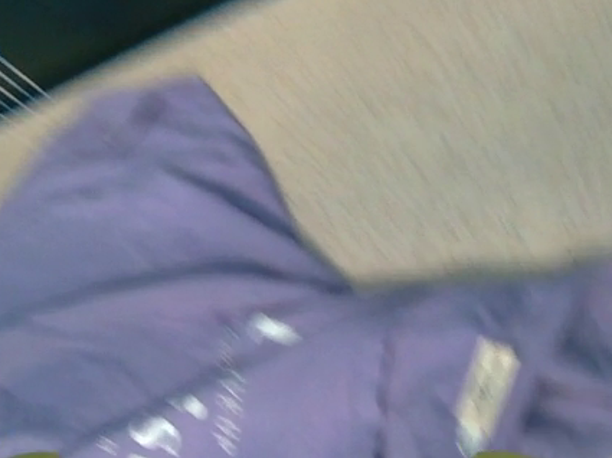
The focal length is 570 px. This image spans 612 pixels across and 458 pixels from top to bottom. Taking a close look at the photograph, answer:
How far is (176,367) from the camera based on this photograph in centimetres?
38.4

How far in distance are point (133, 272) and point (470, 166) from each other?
10.33 inches

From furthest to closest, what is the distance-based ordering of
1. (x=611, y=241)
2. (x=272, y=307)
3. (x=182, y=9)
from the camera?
1. (x=182, y=9)
2. (x=272, y=307)
3. (x=611, y=241)

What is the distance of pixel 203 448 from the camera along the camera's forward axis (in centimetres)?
34.8

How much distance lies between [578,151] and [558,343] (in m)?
0.111

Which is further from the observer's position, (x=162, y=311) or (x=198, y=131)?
(x=198, y=131)

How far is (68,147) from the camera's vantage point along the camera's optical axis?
1.803 ft

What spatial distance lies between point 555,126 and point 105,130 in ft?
1.269

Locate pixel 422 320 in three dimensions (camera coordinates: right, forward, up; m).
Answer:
(0.066, 0.325, -0.053)

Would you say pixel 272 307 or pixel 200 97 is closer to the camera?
pixel 272 307

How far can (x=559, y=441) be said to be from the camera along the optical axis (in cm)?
27.4

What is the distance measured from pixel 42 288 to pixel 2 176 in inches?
6.92

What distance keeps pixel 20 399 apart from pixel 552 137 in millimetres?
434

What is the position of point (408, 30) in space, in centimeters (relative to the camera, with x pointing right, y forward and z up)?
(7.2, 42.2, 14.1)

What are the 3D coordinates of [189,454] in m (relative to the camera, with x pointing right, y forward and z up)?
(-0.076, 0.351, -0.146)

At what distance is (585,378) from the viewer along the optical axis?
0.282 m

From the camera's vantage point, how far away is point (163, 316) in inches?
16.07

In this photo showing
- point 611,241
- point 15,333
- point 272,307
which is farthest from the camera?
point 15,333

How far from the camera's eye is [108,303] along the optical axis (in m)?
0.435

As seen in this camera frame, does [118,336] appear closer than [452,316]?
No

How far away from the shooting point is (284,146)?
1.402 ft

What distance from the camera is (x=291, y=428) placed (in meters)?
0.331

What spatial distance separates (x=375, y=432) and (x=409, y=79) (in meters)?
0.237
